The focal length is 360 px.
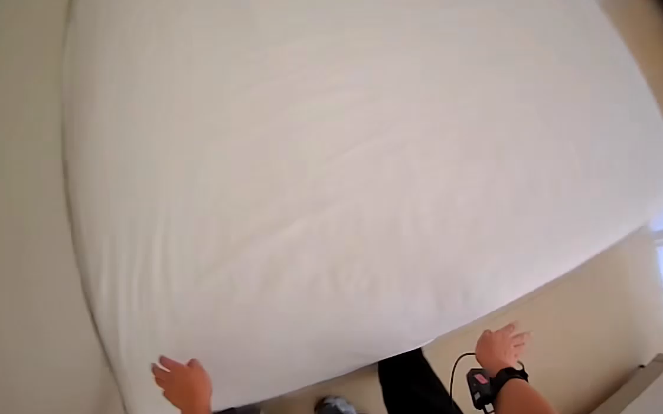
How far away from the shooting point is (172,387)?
521mm

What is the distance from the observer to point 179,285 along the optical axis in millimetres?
673

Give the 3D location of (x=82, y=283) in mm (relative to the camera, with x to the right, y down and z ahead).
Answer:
(-554, 166, 658)

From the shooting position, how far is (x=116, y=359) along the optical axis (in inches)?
24.61

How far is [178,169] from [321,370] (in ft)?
1.726

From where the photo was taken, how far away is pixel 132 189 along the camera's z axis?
2.359 feet

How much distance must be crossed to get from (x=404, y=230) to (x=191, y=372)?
492 millimetres

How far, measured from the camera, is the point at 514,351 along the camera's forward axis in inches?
23.60

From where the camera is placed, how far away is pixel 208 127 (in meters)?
0.802

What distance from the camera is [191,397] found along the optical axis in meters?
0.497

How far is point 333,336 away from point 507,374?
13.76 inches

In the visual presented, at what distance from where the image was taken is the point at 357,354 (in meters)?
0.695

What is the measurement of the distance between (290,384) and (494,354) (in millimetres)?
402

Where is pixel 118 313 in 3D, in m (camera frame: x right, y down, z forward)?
(-0.452, 0.225, 0.651)

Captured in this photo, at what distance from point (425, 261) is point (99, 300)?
709mm

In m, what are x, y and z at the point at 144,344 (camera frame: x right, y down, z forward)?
(-0.392, 0.288, 0.650)

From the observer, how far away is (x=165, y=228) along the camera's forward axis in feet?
2.285

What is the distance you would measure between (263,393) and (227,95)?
693 mm
